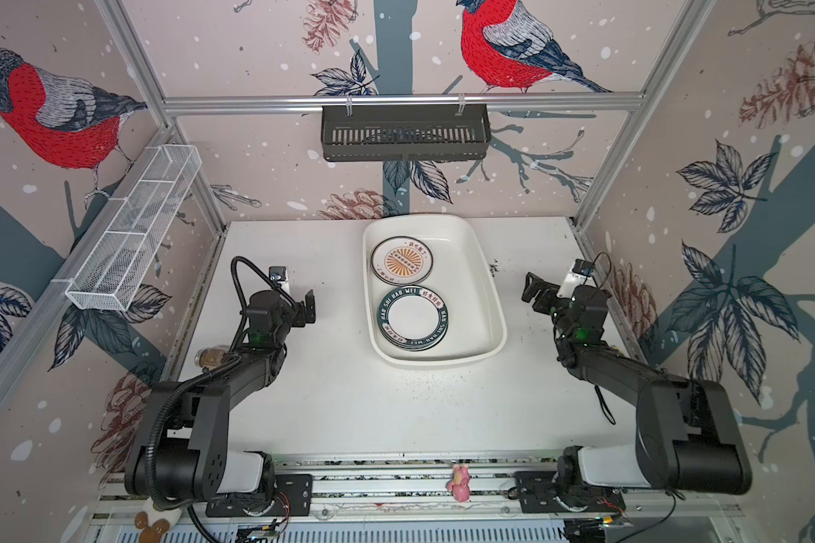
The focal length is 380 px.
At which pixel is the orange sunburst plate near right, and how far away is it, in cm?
(396, 260), 111.7 cm
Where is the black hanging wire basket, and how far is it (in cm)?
(356, 139), 107.4 cm
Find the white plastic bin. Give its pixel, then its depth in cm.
(477, 332), 96.7 cm
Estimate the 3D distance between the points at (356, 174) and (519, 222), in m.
0.551
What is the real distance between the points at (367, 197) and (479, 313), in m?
0.501
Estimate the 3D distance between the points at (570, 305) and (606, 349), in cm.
9.9
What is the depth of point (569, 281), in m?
0.804
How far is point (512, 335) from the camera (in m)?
0.972
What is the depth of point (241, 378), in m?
0.569
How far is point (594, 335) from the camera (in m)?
0.707
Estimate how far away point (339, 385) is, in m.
0.922
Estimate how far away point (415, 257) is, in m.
1.117
